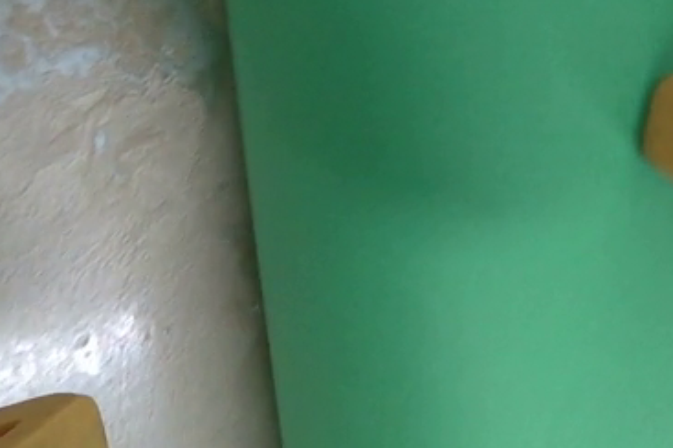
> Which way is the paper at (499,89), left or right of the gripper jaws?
right
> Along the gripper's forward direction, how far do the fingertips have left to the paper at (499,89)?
0.034 meters
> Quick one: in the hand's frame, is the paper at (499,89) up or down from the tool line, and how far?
up by 0.033 meters
